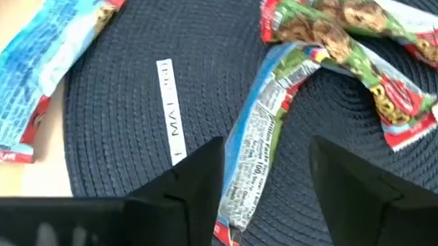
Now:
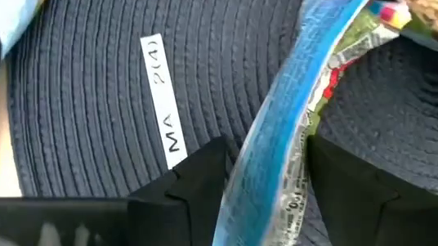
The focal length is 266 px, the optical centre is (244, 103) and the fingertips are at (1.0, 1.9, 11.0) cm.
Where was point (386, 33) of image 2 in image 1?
[312, 65]
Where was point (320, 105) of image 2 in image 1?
[280, 112]
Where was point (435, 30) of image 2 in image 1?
[338, 63]
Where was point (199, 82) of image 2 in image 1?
[195, 90]
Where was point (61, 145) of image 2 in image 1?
[97, 130]
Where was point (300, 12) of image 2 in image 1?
[261, 52]
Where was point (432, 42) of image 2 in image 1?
[340, 69]
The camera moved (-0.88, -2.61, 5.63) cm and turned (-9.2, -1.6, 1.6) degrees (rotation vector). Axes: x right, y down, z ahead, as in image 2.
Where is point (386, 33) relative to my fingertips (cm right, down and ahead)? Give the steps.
Same point in image 1: (312, 65)
Lens distortion: small
Corrected for the turn = (312, 65) rotated by (9.2, 1.6, -1.6) degrees = (321, 17)
Parallax in x = 321 - 386 = -65 px
Pixels from centre = 321 - 244 = 77 px
Depth = (focal length · move right - pixels from centre · move ahead) / parallax = (266 · (-0.88) - 77 · 5.63) / (-65) = (-234.08 - 433.51) / (-65) = -667.59 / (-65) = 10.3 cm
Right of the camera = (x - centre x) · depth / focal length = (386 - 244) · 10.3 / 266 = 5.5 cm
Down from the camera = (y - centre y) · depth / focal length = (33 - 103) · 10.3 / 266 = -2.7 cm
From the fingertips = (right, down, depth) - fingertips = (5.5, -2.7, 10.3) - (1.0, 1.9, 11.0) = (4.5, -4.6, -0.7) cm
If I closed now, would that point be between the fingertips? no
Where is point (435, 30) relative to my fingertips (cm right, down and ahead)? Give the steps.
Same point in image 1: (338, 63)
Lens distortion: small
Corrected for the turn = (338, 63) rotated by (9.2, 1.6, -1.6) degrees = (349, 14)
Parallax in x = 349 - 435 = -86 px
Pixels from centre = 349 - 244 = 105 px
Depth = (focal length · move right - pixels from centre · move ahead) / parallax = (266 · (-0.88) - 105 · 5.63) / (-86) = (-234.08 - 591.15) / (-86) = -825.23 / (-86) = 9.6 cm
Right of the camera = (x - centre x) · depth / focal length = (435 - 244) · 9.6 / 266 = 6.9 cm
Down from the camera = (y - centre y) · depth / focal length = (30 - 103) · 9.6 / 266 = -2.6 cm
From the fingertips = (right, down, depth) - fingertips = (6.9, -2.6, 9.6) - (1.0, 1.9, 11.0) = (5.9, -4.5, -1.4) cm
If I closed now, would that point be between the fingertips? no
